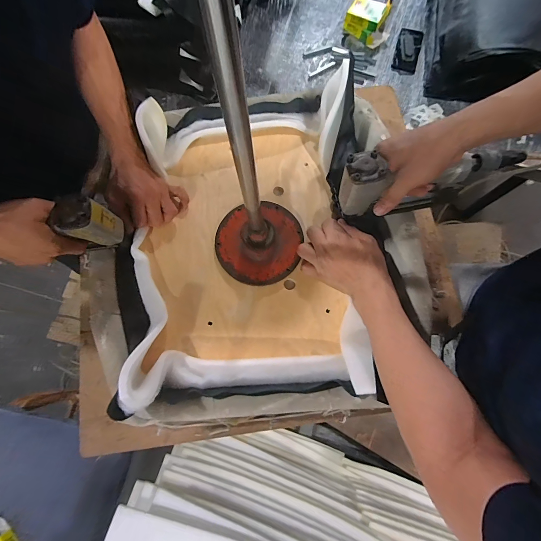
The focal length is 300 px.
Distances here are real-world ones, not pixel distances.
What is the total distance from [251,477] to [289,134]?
2.814 ft

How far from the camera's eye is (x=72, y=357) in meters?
1.38

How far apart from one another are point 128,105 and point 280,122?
260 mm

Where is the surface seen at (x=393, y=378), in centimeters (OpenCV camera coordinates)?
(15.0, 13.2, 36.5)

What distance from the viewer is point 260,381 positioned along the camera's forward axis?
0.45m

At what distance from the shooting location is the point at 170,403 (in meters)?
0.43

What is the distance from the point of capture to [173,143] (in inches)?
21.09

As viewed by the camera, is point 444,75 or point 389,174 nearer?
point 389,174

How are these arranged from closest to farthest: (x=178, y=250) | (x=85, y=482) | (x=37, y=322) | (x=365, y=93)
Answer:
(x=178, y=250) < (x=365, y=93) < (x=85, y=482) < (x=37, y=322)

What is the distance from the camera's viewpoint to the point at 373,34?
3.370 feet

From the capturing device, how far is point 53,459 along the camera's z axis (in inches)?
33.06

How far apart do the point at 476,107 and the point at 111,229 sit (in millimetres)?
475

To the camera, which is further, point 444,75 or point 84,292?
point 444,75

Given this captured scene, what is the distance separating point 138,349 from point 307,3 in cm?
131.9

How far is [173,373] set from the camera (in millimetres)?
439

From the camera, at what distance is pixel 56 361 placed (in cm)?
136.0

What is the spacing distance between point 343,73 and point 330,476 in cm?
119.4

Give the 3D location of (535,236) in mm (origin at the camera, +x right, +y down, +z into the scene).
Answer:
(1567, -203, 1775)

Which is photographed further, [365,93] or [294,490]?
[294,490]

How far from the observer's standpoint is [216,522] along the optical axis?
0.57 m

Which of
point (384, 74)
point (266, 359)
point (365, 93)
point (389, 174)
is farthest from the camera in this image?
point (384, 74)

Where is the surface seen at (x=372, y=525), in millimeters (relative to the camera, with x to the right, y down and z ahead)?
(262, 657, 772)

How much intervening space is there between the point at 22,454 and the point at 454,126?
1.22m
